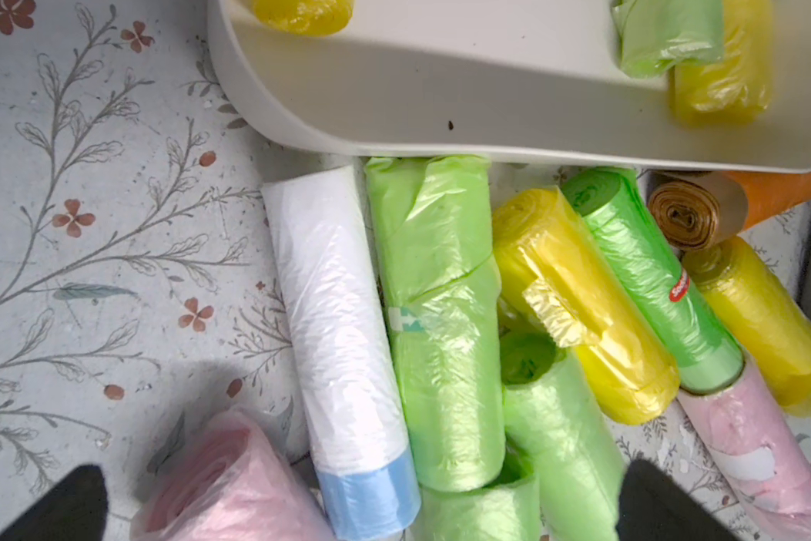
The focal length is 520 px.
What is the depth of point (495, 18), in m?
0.292
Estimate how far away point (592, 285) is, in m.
0.259
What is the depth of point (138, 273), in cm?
21.9
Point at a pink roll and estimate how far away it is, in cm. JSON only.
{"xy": [736, 418], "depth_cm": 30.2}
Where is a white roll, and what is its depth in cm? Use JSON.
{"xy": [325, 270], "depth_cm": 20.7}
